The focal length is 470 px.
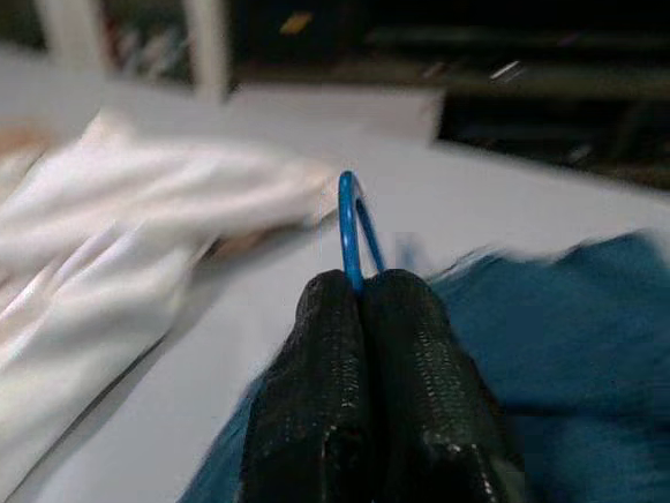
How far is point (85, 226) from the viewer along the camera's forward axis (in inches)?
10.70

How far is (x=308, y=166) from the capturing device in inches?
15.90

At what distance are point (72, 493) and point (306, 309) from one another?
0.192 metres

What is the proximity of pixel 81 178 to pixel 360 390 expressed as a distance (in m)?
0.296

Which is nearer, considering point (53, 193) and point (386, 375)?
point (386, 375)

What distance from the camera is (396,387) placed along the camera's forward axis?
0.063 m

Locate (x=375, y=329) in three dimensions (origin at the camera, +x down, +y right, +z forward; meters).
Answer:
(0.013, 0.007, 0.076)

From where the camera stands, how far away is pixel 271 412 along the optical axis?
2.42 inches

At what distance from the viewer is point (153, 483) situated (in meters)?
0.208

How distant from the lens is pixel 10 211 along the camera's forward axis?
27.6 cm

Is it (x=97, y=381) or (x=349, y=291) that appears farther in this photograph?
(x=97, y=381)

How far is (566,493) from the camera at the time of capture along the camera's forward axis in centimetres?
17.9

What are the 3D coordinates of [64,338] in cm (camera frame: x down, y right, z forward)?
(4.6, -14.2, 23.7)

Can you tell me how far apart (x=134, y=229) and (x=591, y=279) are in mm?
280

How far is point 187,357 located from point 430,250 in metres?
0.203

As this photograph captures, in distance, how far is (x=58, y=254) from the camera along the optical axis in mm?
266

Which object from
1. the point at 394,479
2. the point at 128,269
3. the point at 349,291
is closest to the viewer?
the point at 394,479

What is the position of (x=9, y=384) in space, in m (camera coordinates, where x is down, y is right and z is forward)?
(0.061, -0.149, 0.207)

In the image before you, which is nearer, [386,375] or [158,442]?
[386,375]

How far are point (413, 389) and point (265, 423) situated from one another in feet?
0.066

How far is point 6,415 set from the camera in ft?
0.659

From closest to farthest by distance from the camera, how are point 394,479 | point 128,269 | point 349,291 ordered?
point 394,479 < point 349,291 < point 128,269

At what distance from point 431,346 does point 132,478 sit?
0.655ft
